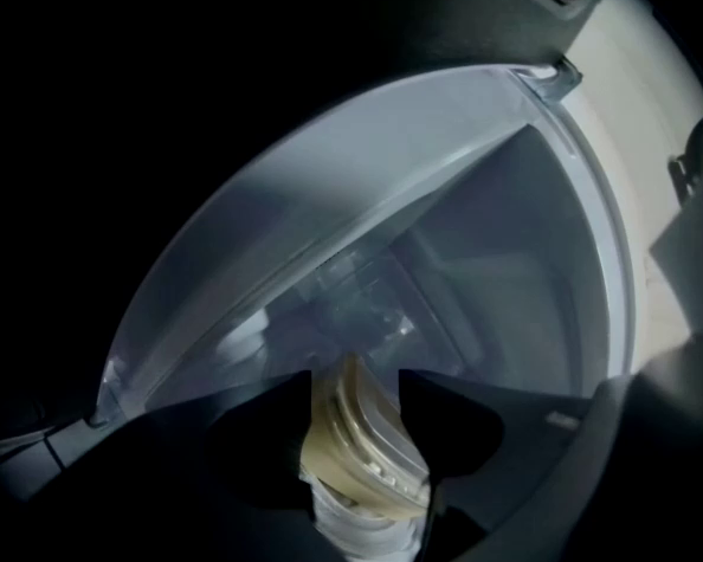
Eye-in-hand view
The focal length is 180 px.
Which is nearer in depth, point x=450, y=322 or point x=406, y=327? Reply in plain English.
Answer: Depth-wise, of point x=450, y=322 and point x=406, y=327, the nearer is point x=450, y=322.
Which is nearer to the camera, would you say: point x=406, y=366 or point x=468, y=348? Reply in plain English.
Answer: When point x=406, y=366 and point x=468, y=348 are compared by distance to the camera, the closer is point x=468, y=348.
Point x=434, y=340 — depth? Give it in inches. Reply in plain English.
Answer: Looking through the camera, point x=434, y=340 is about 11.8 inches away.
